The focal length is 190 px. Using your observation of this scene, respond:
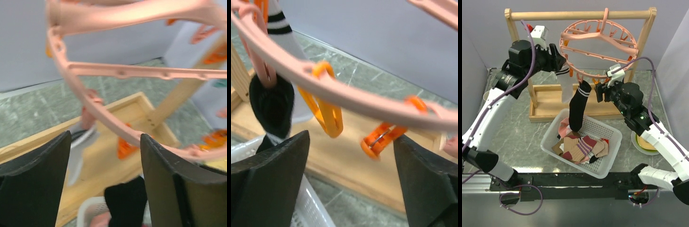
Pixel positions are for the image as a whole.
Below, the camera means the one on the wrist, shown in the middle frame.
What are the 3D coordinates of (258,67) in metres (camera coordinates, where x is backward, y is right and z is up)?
(-0.151, -0.068, 0.036)

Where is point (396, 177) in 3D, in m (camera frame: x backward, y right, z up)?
(-0.451, 0.128, -0.157)

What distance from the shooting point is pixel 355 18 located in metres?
0.58

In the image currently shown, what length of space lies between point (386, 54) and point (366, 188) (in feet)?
1.40

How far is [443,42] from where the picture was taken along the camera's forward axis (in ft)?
1.59

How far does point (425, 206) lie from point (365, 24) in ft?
1.94

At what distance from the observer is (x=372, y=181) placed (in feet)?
1.46

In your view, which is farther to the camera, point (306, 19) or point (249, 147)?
point (306, 19)

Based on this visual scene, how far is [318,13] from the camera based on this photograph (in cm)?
63.3

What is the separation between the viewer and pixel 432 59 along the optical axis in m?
0.54

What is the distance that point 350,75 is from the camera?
0.62 meters

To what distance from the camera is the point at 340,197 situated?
427 millimetres

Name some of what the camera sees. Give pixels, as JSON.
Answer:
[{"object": "orange clip", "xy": [382, 139]}]

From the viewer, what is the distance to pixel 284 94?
17.8 cm

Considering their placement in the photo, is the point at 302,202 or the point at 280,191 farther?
the point at 302,202

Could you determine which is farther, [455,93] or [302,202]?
[455,93]

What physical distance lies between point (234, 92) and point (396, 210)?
490 mm
